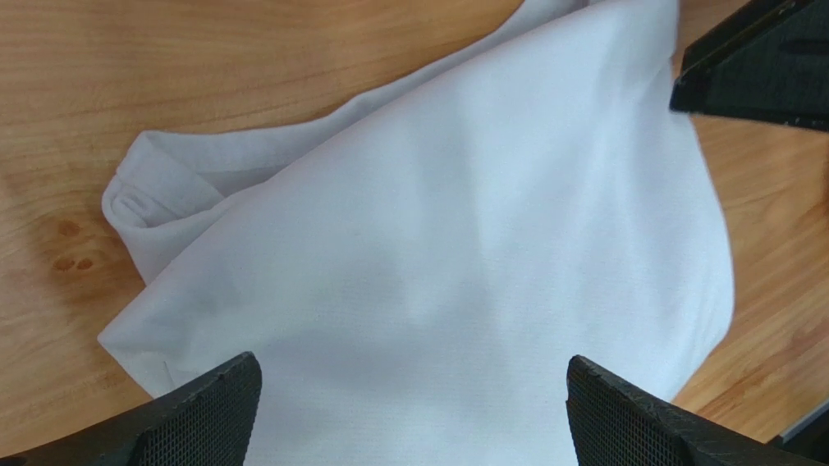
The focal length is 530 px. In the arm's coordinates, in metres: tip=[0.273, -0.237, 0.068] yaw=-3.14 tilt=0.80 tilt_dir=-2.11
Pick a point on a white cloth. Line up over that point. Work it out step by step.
White cloth: at (441, 239)
Where the gripper would land: (352, 329)
Offset right in the picture: about 0.035 m
Offset up in the picture: about 0.031 m
Picture right, in the arm's axes = (cos(yaw), sin(yaw)) = (cos(-3.14), sin(-3.14)) = (-1.000, -0.002)
Picture up, in the arm's axes = (-sin(yaw), cos(yaw)) = (0.002, -1.000)
Move = offset right * picture right + offset up * picture up = 0.035 * (-1.000, -0.002) + 0.031 * (0.002, -1.000) = (-0.035, -0.031) m
Goal = tip + move = (0.273, -0.237) + (-0.035, -0.031) = (0.238, -0.268) m
Distance to move = sqrt((-0.035)^2 + (-0.031)^2) = 0.047 m
Lined up already (within 0.02 m)? 0.047 >= 0.02, so no
